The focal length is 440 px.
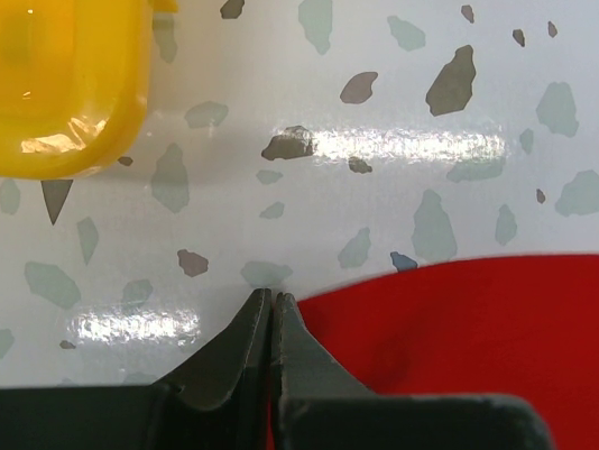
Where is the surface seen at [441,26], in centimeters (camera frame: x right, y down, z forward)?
(4.7, -6.6, 14.5)

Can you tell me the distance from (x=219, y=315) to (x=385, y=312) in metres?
0.06

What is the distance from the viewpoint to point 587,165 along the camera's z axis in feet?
0.50

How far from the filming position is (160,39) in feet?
0.46

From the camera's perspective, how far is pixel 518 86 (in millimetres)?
149

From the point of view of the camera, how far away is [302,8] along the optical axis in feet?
0.46

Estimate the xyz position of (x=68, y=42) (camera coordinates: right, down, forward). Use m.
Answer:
(-0.072, -0.057, 0.136)

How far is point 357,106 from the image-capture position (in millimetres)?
146

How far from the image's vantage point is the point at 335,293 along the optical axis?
0.498ft

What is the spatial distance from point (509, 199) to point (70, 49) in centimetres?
15.4

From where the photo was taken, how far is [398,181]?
150mm

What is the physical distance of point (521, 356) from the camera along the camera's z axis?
0.511ft

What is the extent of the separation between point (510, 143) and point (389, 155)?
0.141ft

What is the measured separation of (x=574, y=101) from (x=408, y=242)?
76 millimetres

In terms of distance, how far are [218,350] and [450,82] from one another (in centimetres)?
11.5

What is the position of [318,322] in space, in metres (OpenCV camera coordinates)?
(0.006, 0.034, 0.152)

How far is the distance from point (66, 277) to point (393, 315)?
112 mm

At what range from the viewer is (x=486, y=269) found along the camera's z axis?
6.07 inches
